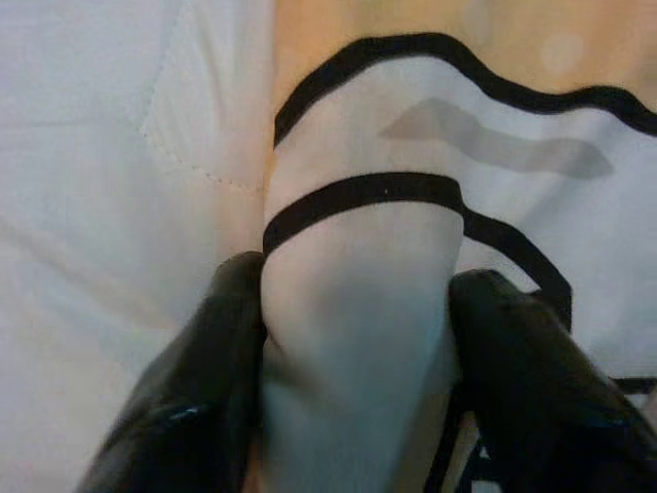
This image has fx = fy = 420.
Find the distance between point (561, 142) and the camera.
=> 11 centimetres
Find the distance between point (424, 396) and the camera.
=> 8 centimetres
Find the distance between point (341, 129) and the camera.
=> 8 centimetres
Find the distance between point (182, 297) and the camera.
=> 10 centimetres
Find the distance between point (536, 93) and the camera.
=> 10 centimetres
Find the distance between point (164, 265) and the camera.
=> 10 centimetres
